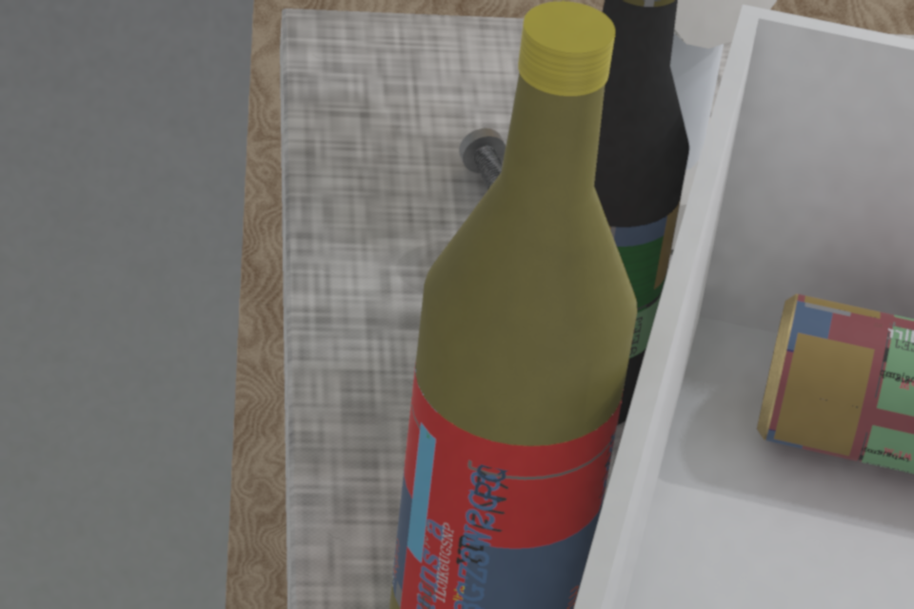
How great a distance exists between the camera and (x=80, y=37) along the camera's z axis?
2.647 meters

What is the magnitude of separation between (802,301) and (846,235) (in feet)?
0.186

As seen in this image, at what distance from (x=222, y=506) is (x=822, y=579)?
1134mm

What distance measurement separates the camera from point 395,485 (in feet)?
3.540

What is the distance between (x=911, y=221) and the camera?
1.120 m

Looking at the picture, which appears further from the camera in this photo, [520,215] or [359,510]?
[359,510]

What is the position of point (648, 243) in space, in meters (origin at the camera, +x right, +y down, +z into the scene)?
(0.080, -0.026, 1.055)

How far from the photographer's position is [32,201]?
2.427 m

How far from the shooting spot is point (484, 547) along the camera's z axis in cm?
91.8

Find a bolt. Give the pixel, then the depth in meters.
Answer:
[484,153], 1.242 meters

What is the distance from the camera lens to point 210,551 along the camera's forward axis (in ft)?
6.857

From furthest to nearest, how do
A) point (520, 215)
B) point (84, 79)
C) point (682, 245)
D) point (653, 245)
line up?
point (84, 79)
point (653, 245)
point (682, 245)
point (520, 215)

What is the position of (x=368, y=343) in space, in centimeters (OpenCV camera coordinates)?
(-4.0, 1.8, 114.9)

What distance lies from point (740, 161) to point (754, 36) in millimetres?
70

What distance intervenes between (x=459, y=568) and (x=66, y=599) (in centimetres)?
115.9

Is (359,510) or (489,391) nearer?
(489,391)

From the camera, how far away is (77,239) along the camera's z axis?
2.389 meters

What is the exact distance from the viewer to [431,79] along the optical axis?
4.317 ft
